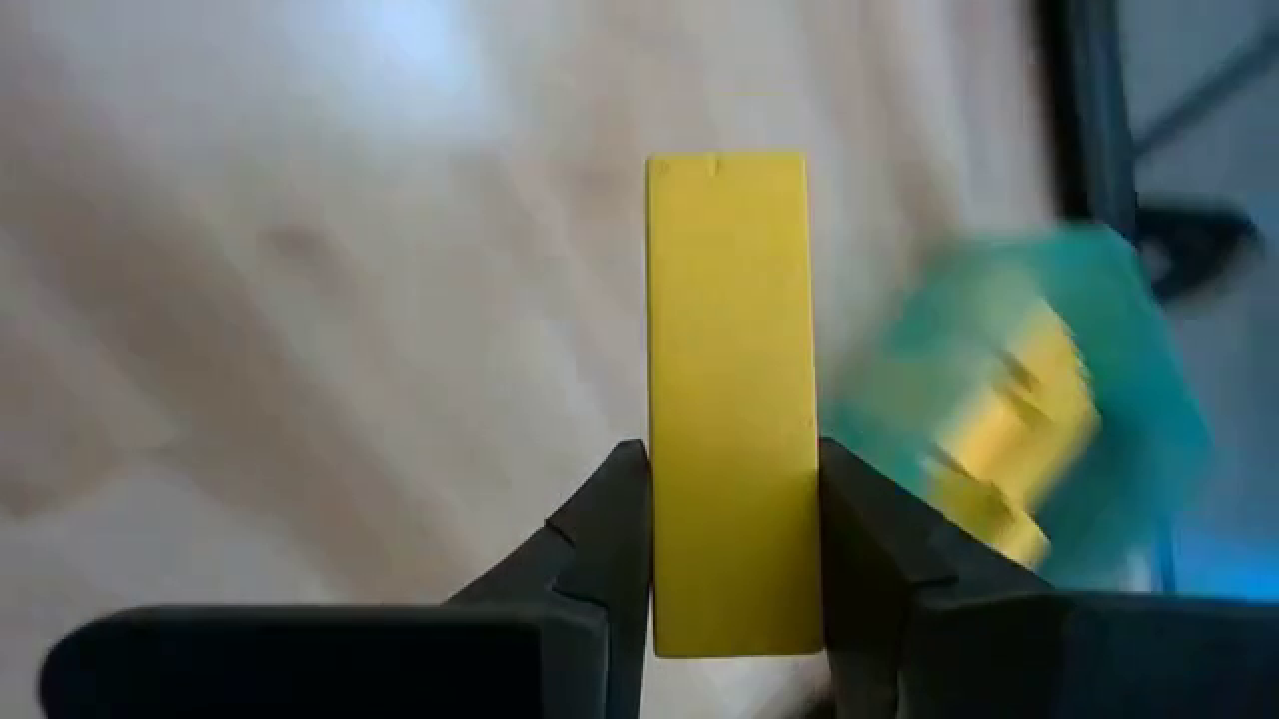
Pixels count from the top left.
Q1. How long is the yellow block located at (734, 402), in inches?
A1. 2.8 in.

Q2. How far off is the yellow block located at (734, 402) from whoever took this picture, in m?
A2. 0.094 m.

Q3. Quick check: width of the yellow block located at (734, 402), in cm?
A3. 2.4 cm.

